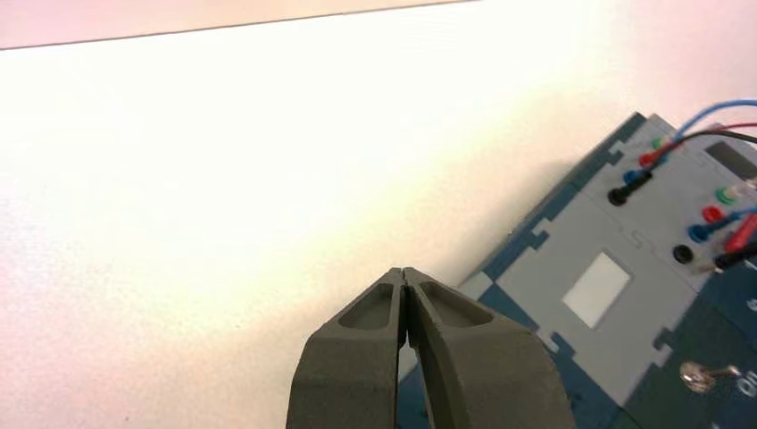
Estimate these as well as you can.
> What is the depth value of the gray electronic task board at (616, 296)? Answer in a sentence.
The gray electronic task board at (616, 296) appears at a camera distance of 245 mm.
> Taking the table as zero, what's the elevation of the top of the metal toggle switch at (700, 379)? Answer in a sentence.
The top of the metal toggle switch at (700, 379) is 88 mm above the table.
